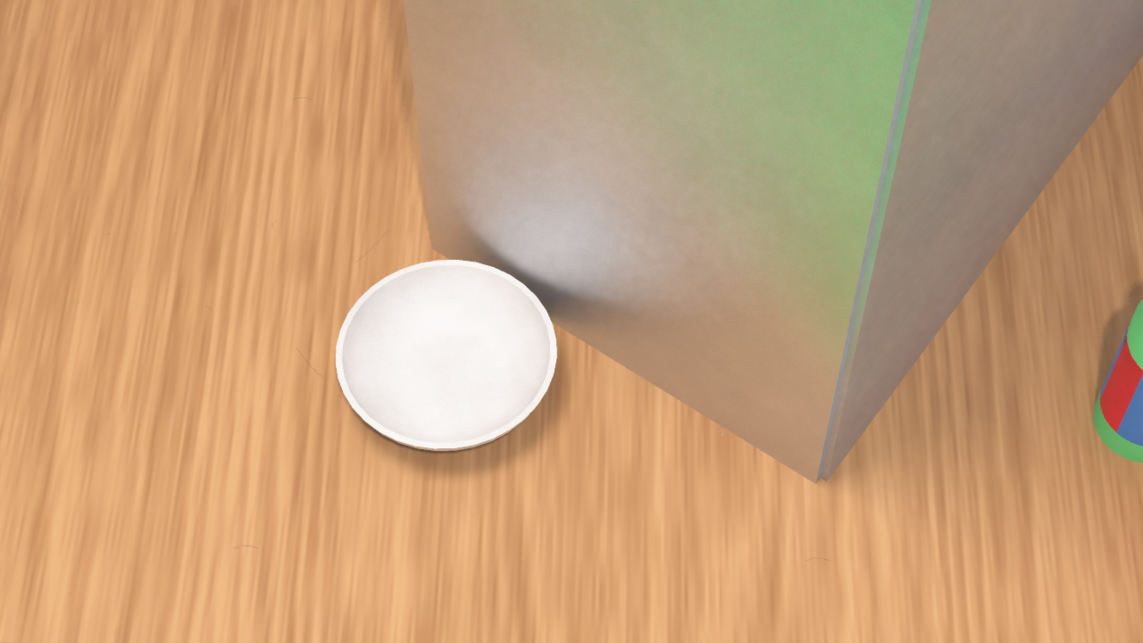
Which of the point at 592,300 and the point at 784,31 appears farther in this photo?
the point at 592,300

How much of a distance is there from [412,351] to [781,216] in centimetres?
24.6

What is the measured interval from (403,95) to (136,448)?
9.52 inches

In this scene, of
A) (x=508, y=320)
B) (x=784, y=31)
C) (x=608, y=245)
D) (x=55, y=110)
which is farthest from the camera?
(x=55, y=110)

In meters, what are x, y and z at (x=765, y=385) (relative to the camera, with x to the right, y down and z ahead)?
(0.087, 0.028, 0.894)

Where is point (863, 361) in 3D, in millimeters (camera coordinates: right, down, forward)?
(125, 17, 859)

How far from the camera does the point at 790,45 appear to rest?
2.317ft

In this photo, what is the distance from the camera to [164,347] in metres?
0.97

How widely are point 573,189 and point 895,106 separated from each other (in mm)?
211

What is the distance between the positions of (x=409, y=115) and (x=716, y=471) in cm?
26.0

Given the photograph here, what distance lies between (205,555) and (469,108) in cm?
23.7

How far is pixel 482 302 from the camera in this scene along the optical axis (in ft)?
3.19

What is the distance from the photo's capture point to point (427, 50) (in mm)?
865

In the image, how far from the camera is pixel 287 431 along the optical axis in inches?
37.36

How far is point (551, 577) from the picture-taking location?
0.91 m

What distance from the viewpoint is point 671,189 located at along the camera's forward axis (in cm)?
82.4

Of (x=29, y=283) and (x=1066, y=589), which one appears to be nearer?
(x=1066, y=589)

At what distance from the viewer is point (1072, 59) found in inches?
35.73

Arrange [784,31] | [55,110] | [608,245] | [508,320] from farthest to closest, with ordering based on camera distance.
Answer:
[55,110] → [508,320] → [608,245] → [784,31]

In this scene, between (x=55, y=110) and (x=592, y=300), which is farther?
(x=55, y=110)

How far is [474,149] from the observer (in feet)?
2.96

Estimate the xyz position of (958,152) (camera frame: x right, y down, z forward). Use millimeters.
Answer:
(155, -68, 804)

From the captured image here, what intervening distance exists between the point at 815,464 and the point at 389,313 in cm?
21.7
